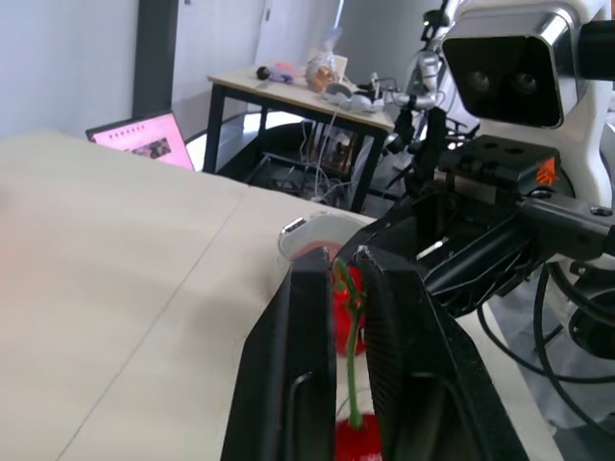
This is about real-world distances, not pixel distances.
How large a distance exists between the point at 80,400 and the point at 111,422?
3.1cm

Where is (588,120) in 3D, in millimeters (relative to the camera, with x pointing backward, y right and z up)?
(-148, 109, 43)

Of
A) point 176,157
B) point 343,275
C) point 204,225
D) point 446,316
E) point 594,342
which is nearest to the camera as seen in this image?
point 446,316

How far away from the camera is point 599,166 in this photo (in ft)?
0.504

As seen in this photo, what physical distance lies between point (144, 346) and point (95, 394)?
5.6 centimetres

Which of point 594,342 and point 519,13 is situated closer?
point 519,13

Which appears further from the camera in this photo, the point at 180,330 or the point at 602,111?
the point at 180,330

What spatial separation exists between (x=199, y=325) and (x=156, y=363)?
0.058 metres

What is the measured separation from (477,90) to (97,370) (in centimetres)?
32.7

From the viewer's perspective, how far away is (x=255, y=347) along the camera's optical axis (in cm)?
6.8

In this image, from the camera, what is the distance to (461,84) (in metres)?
0.140

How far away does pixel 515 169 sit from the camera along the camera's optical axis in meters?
0.134

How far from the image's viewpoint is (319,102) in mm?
1500

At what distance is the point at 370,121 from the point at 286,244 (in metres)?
1.128

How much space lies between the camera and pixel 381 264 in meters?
0.082

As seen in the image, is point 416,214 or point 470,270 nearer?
point 470,270

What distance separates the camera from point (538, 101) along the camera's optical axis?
0.127m

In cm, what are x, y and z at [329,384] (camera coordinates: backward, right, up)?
(-6.1, 0.3, -2.5)

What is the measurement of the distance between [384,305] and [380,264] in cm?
1.4

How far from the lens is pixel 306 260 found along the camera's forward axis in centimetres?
8.6

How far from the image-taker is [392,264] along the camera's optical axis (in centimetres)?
8.2

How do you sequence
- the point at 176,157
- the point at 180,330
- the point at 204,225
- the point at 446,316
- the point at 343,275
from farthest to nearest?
the point at 176,157, the point at 204,225, the point at 180,330, the point at 343,275, the point at 446,316

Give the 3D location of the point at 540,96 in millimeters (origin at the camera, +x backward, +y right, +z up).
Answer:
(-126, 77, 45)
